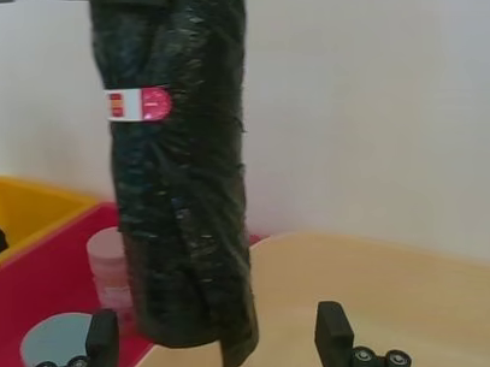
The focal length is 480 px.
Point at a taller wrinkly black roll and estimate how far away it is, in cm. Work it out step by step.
Pixel: (178, 170)
Edge pixels: (112, 151), (241, 146)
Apparent size = √((241 − 112)² + (151 − 146)²) = 129 px
Physical size ≈ 4.2 cm
Distance = focal length × physical size / apparent size = 480 × 4.2 / 129 = 15.6 cm
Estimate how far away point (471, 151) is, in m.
0.30
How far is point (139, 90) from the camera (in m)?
0.14
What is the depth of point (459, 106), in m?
0.29
